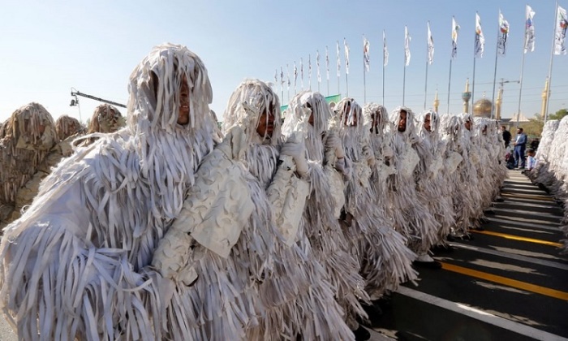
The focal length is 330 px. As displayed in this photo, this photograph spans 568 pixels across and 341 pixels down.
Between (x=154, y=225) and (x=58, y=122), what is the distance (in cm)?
365

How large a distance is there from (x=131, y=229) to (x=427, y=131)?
4442 millimetres

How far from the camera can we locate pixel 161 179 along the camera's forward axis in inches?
48.1

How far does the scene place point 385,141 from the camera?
3686 millimetres

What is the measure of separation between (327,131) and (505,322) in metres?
2.29

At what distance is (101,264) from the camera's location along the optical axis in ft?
3.51

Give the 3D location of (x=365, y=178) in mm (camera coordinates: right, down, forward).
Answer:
(783, 74, 3133)

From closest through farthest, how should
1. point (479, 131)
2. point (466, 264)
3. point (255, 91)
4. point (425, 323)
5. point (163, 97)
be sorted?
1. point (163, 97)
2. point (255, 91)
3. point (425, 323)
4. point (466, 264)
5. point (479, 131)

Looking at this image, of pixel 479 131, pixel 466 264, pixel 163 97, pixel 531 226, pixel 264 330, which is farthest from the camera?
pixel 479 131

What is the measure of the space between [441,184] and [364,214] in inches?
86.4

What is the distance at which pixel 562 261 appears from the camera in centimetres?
428

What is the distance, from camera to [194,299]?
129 centimetres

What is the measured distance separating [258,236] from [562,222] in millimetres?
6276

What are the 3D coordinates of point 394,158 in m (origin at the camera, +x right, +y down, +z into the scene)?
(1.28, -0.14, 3.79)

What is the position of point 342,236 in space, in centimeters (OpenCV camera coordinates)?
(49, 55, 269)

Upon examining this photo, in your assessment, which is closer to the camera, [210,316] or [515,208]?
[210,316]

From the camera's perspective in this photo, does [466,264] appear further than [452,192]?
No

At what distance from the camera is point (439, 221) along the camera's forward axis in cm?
441

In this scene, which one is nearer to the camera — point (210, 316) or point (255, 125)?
point (210, 316)

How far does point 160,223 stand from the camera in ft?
4.01

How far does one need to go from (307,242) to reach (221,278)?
0.79 m

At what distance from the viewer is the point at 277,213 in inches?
71.0

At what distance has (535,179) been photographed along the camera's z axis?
10.4 meters
